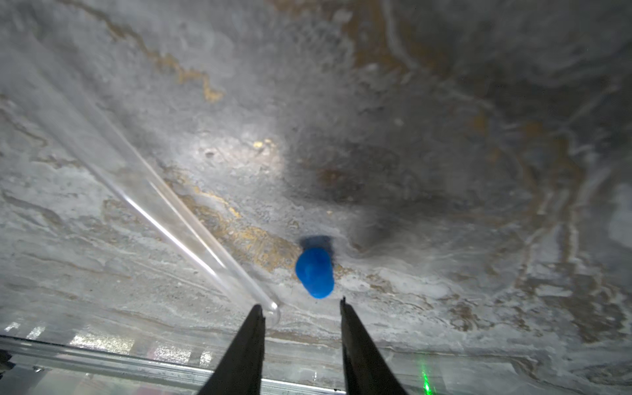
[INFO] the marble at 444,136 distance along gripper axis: 7 mm
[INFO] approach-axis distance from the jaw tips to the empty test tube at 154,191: 22 mm
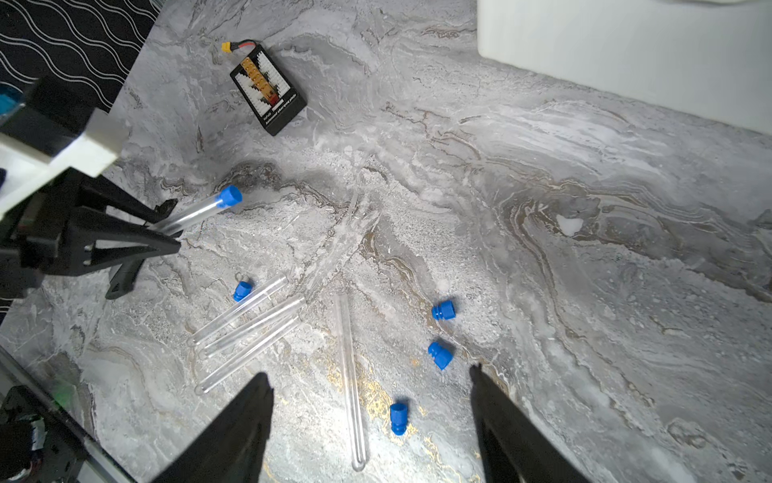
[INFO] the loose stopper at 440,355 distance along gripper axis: 111 mm
